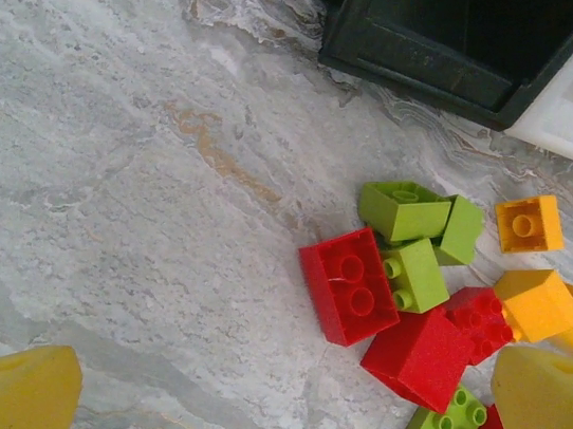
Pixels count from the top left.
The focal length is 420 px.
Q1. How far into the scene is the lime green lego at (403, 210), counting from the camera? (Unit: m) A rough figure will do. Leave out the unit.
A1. 0.19

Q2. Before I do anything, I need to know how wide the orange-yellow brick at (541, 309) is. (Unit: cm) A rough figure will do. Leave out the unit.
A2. 3

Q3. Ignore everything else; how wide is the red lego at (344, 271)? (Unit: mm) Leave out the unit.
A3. 36

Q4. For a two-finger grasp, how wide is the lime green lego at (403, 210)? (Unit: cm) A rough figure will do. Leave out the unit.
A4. 4

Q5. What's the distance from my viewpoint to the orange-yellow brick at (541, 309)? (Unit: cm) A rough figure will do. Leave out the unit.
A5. 23

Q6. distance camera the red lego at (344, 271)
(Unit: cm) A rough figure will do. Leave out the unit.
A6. 20

